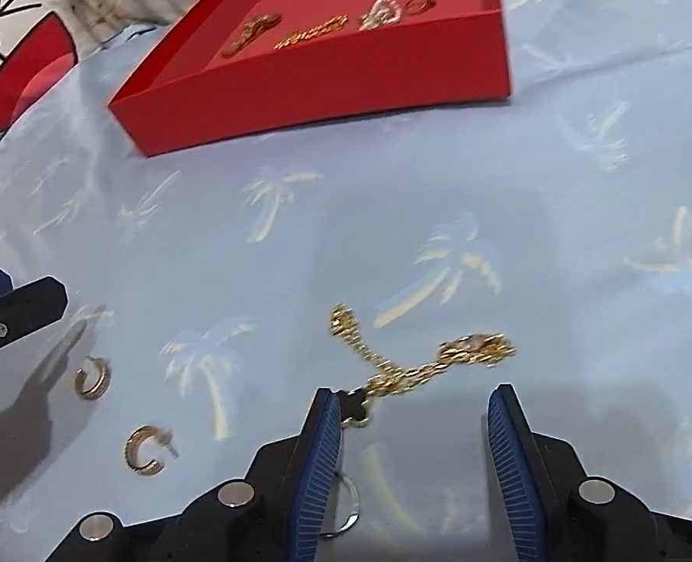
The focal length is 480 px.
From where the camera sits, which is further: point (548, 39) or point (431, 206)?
point (548, 39)

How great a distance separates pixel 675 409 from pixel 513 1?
293 mm

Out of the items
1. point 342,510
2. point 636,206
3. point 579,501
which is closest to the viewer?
point 579,501

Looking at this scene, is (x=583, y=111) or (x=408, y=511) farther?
(x=583, y=111)

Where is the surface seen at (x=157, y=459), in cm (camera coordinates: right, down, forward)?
(-6.7, 6.0, 14.8)

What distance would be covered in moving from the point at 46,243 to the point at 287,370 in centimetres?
21.5

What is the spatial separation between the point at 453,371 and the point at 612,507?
3.07 inches

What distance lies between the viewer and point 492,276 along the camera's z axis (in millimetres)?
162

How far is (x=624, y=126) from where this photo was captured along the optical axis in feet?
0.644

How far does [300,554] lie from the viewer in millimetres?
75

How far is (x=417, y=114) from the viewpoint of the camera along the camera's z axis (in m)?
0.238

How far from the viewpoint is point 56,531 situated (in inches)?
5.36

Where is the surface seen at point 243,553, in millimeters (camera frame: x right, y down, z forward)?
(-19, 46, 70)

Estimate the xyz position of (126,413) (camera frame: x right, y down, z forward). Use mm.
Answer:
(-85, 50, 165)

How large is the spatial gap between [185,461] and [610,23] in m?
0.332

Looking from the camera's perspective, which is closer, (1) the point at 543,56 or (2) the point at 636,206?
(2) the point at 636,206

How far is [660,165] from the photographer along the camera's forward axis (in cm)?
17.6

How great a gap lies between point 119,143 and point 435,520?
342mm

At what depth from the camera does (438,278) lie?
16.8 cm

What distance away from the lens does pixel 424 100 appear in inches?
9.08

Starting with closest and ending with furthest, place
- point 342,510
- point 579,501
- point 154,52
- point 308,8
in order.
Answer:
point 579,501, point 342,510, point 154,52, point 308,8

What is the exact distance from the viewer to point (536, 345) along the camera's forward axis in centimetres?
13.9

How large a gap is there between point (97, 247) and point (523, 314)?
223mm
